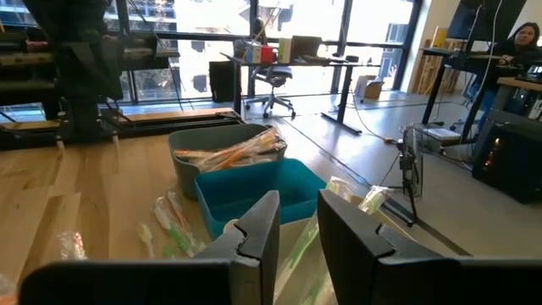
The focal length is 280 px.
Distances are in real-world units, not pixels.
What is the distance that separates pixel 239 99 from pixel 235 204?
7.701 feet

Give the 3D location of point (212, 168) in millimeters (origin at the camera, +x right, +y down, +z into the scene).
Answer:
(-113, 28, 489)

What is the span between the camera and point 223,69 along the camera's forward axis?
3.472m

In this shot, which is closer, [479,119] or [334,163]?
[334,163]

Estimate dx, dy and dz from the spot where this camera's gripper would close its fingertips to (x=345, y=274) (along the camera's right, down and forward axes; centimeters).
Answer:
(0.9, 1.5, -3.4)

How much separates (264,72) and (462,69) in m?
2.056

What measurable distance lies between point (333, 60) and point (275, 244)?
277.9 cm

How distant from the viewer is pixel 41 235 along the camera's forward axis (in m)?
0.368

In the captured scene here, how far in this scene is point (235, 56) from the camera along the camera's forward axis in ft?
8.078

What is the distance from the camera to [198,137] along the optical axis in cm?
54.8

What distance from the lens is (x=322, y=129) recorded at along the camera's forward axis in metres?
3.205

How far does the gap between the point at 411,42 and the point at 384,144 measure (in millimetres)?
2890

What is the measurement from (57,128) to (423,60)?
5477 mm

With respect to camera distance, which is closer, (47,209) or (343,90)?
(47,209)

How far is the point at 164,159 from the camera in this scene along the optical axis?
0.586 m

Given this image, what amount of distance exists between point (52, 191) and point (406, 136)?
6.166 ft

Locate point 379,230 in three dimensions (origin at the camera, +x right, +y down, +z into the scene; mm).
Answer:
(26, 20, 70)

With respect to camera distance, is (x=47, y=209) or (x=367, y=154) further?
(x=367, y=154)

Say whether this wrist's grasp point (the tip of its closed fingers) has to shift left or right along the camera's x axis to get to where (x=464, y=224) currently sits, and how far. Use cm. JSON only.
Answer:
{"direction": "right", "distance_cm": 124.8}

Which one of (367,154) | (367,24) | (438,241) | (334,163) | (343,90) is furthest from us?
(367,24)

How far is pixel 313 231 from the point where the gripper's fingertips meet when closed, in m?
0.235

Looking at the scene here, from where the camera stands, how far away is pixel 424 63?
15.986 feet

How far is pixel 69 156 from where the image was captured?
56.4 centimetres

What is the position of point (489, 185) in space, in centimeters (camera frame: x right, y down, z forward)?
(182.7, 28.1, 232.8)

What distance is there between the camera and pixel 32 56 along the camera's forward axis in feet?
1.071

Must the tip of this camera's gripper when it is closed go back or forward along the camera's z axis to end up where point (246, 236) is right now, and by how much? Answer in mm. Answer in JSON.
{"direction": "back", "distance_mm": 42}

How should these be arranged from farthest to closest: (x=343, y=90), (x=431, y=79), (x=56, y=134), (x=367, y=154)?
(x=431, y=79) → (x=343, y=90) → (x=367, y=154) → (x=56, y=134)
